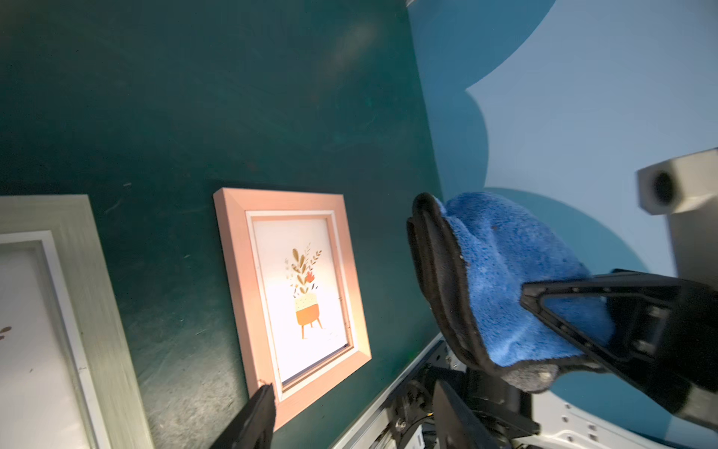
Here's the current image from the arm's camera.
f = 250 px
what's the forward distance to the cloth near [505, 279] from the fingertips along the tool axis
(Unit: millimetres) Number only. Answer: 80
how far left-right is the cloth near [505, 279] relative to the hand
(Unit: millimetres) Number only. Use signs: + is right. Answer: 105
